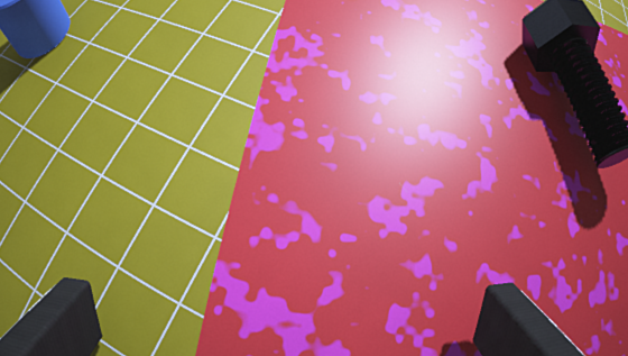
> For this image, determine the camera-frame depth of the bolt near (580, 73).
12.5 centimetres
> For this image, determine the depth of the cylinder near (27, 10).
11.3 centimetres
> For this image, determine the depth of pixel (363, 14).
15.2 centimetres
